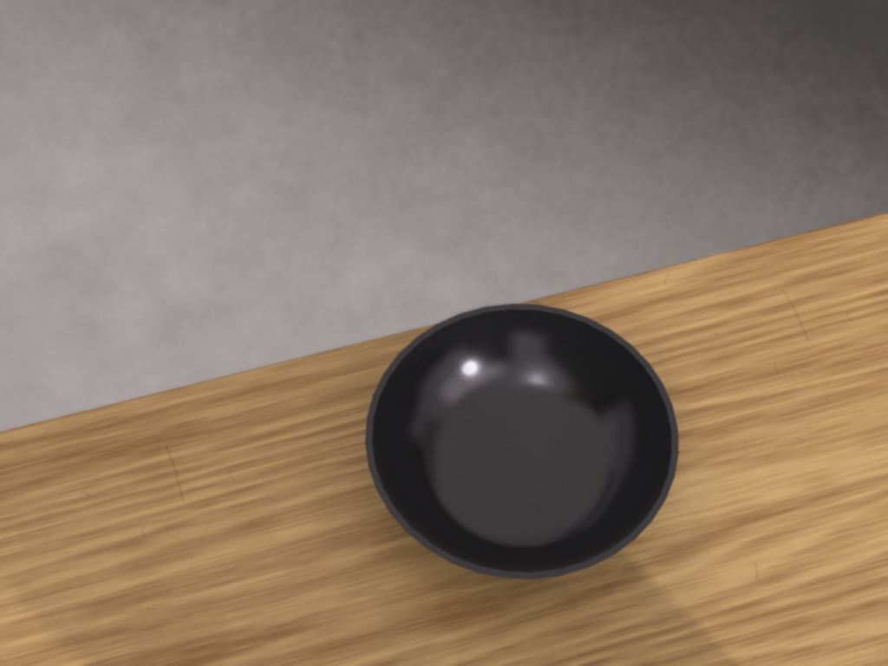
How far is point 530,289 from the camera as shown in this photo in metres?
2.083

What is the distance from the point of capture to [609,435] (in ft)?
3.003

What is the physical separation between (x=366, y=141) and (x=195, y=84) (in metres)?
0.201

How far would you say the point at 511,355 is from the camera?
928 mm

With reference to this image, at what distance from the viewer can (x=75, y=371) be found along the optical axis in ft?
6.655

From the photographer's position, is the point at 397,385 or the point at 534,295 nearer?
the point at 397,385

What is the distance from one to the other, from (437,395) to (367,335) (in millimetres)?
1136

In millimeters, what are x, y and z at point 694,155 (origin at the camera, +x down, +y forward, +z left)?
(-188, 2173, -265)

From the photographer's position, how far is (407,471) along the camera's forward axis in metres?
0.899

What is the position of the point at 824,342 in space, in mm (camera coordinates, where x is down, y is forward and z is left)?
(4, 952, -177)

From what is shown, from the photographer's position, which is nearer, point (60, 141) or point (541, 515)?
point (541, 515)

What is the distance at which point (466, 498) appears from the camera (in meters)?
0.904

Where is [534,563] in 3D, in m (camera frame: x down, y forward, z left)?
(0.098, 0.876, -0.039)

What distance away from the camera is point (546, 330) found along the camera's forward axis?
922 millimetres

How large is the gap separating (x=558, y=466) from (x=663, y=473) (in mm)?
55

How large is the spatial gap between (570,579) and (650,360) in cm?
11.8

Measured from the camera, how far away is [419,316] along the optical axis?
2065 mm

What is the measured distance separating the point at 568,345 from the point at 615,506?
78 millimetres

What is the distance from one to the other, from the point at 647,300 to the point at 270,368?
0.180 meters

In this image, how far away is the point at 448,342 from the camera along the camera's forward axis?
3.010ft
